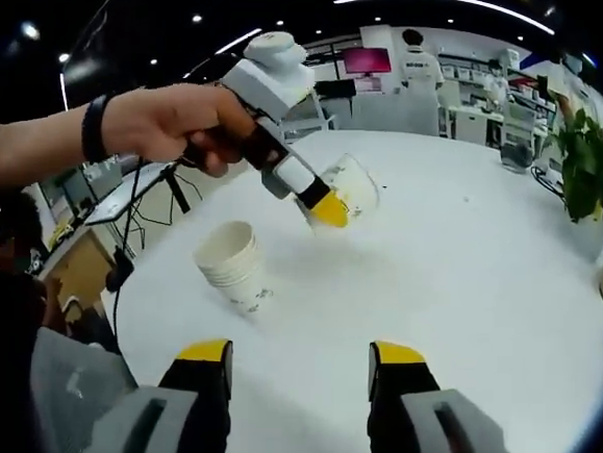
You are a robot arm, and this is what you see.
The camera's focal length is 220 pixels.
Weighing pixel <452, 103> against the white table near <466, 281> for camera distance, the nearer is the white table near <466, 281>.
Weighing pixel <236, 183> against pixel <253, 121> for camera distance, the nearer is pixel <253, 121>.
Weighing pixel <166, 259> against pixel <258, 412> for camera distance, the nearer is pixel <258, 412>.
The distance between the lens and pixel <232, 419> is 6.2 inches.
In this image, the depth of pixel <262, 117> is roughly 6.0 inches.
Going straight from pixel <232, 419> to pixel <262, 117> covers 11.5 inches.
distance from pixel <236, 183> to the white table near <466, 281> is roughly 26.8 inches
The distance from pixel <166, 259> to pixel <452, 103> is 119.9 inches.
